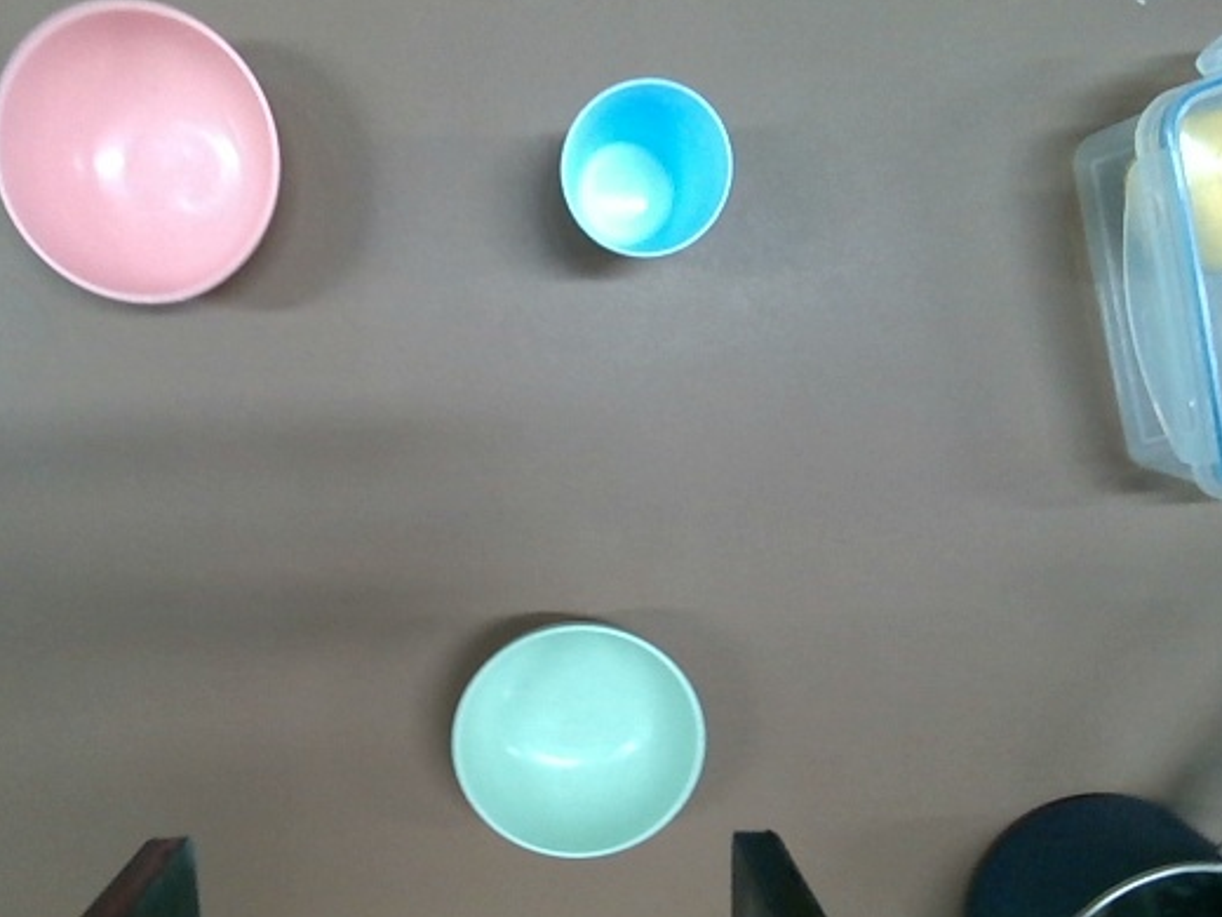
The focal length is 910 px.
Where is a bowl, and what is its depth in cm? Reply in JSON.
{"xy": [132, 132], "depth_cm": 46.2}
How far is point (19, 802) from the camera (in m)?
0.55
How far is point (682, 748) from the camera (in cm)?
51.2
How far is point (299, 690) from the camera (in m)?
0.54
